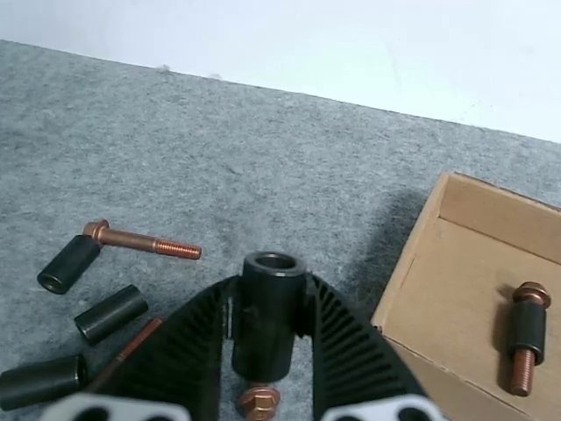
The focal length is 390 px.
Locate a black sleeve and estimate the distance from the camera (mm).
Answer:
[266,324], 120 mm

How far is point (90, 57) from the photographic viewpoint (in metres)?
0.479

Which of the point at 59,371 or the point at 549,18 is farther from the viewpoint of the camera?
the point at 549,18

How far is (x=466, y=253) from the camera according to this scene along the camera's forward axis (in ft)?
0.939

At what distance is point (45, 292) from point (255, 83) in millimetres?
321

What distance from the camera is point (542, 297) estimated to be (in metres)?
0.244

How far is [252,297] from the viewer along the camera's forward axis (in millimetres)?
120

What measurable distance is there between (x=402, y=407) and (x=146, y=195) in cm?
26.7

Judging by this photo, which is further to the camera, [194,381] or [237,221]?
[237,221]

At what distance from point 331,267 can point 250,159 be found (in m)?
0.136

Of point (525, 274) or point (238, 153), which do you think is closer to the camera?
point (525, 274)

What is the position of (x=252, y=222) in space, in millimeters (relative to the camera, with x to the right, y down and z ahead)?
(-29, 8, 290)

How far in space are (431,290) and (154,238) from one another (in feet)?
0.601

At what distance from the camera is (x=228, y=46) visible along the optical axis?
44.3 centimetres

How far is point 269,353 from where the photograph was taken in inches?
4.81

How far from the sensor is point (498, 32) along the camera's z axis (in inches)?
15.03

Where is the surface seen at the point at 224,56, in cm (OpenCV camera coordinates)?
(-7.6, -17.6, 45.1)

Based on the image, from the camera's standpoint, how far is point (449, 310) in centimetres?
24.7
